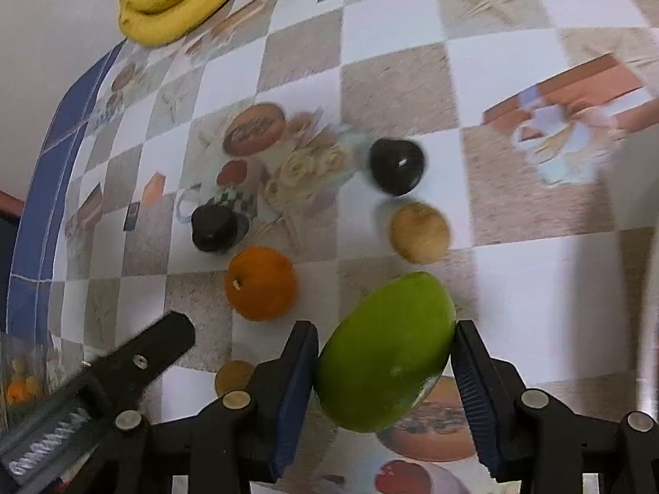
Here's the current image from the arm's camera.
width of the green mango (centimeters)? 3.5cm
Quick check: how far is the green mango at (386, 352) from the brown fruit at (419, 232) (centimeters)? 6.0cm
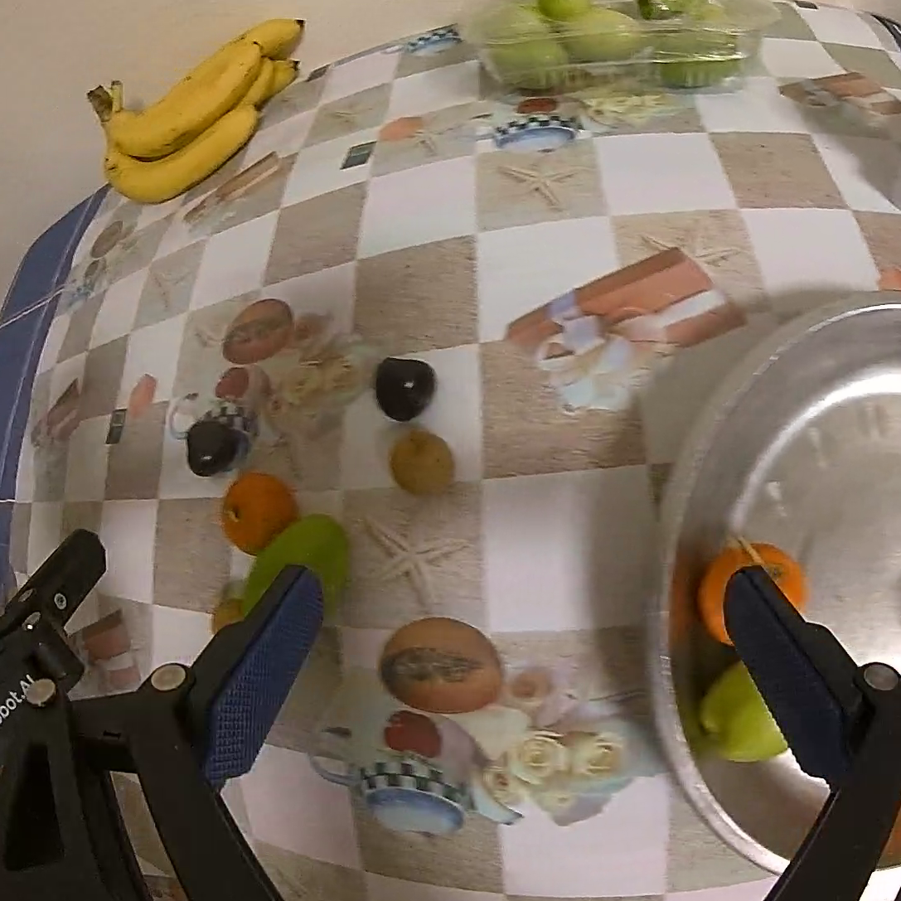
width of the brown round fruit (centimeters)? 2.6cm
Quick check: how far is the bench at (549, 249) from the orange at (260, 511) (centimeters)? 17.6cm
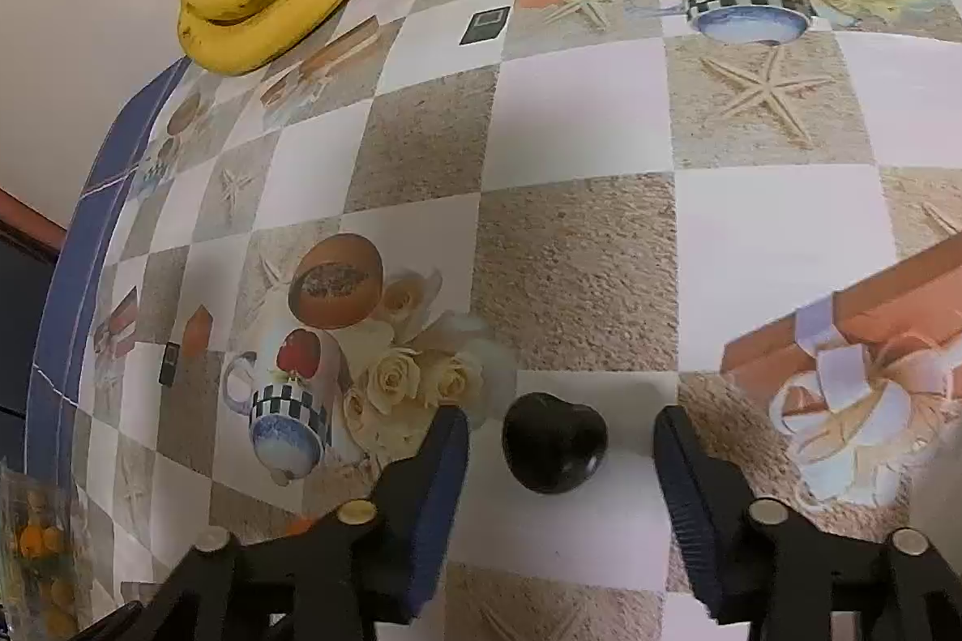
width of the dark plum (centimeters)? 2.6cm
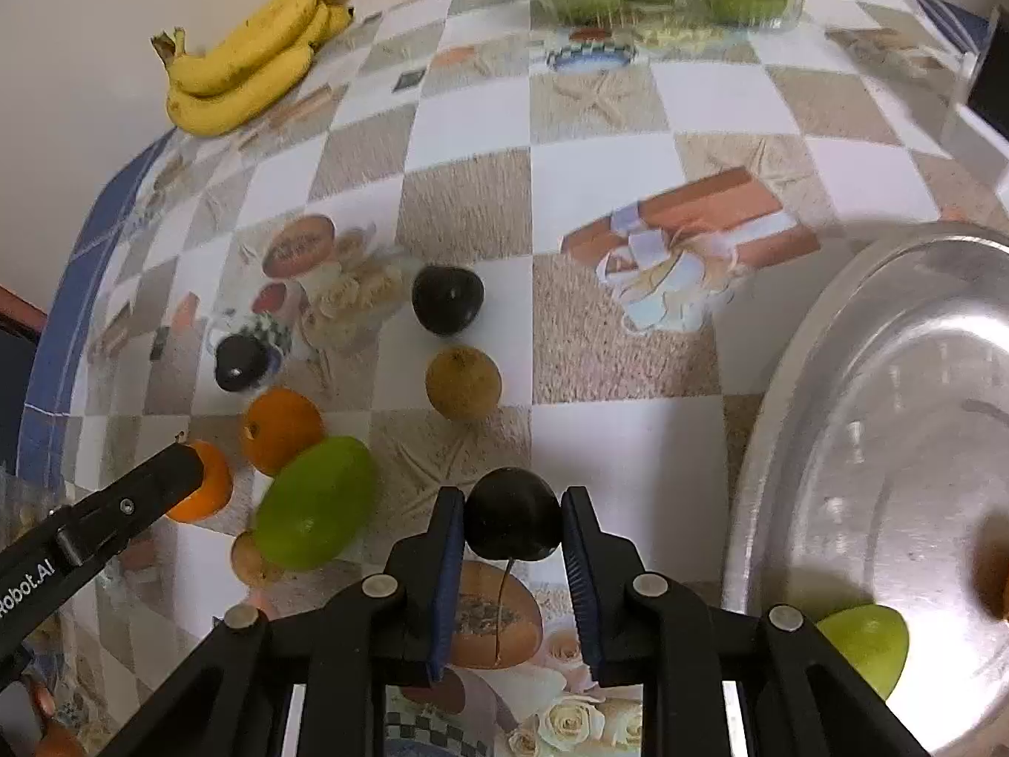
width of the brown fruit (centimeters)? 2.6cm
